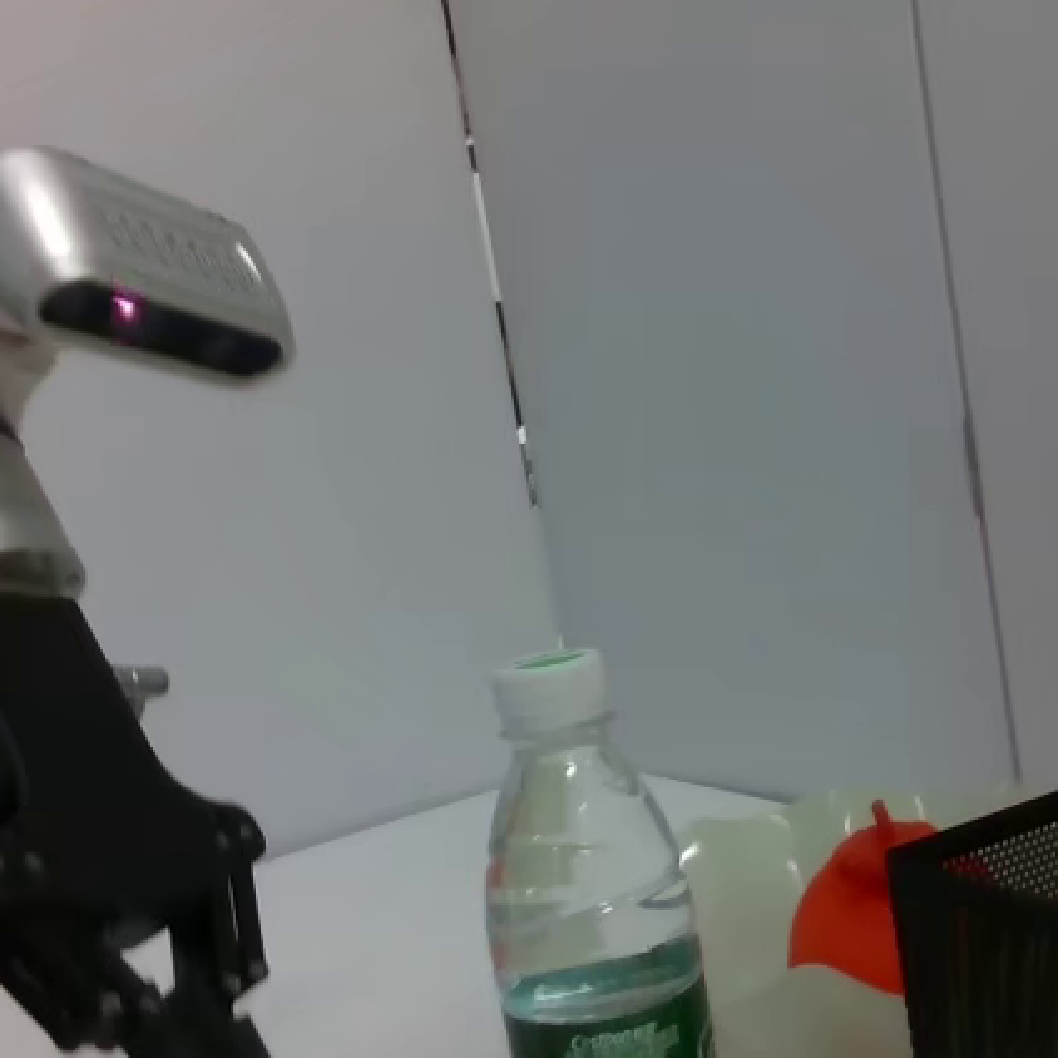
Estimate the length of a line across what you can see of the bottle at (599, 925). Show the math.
True size ≈ 5.8 cm
Endpoints: (491, 944), (693, 910)
Size in the image = √((693 - 491)² + (944 - 910)²) = 205 px
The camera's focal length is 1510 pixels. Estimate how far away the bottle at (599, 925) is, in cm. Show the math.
Depth = focal length × true size / size in the image = 1510 × 5.8 / 205 = 42.7 cm
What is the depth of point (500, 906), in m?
0.428
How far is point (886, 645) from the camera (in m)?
0.781
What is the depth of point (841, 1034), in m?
0.531
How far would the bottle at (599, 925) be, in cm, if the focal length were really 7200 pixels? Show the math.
Depth = focal length × true size / size in the image = 7200 × 5.8 / 205 = 203.7 cm
